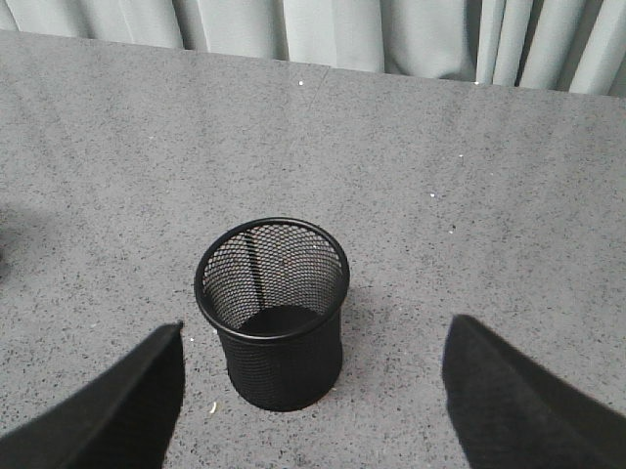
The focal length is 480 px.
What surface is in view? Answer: A grey speckled surface.
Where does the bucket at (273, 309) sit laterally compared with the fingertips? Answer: 3.0cm left
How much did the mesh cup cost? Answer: Can't tell from the photo.
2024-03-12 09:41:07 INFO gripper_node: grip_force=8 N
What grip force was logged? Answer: 8 N
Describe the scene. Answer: A black mesh cup stands on a grey speckled surface, and it looks empty. Dark, blurry gripper fingers show at the lower left and right, and a pale, ridged backdrop runs along the top. Part of something dark is visible at the left edge.
